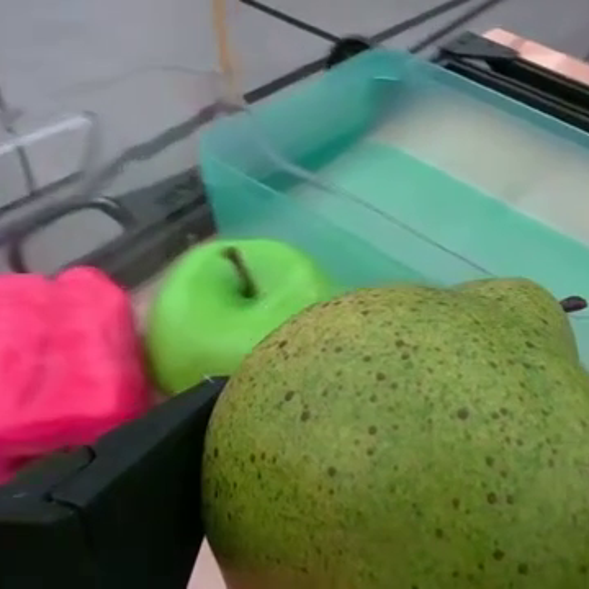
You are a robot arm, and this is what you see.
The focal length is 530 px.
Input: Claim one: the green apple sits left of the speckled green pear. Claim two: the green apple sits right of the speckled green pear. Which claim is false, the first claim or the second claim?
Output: The second claim.
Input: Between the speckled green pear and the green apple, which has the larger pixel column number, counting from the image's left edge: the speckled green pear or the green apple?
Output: The speckled green pear.
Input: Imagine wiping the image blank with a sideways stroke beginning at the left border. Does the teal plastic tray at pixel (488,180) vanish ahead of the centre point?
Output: No.
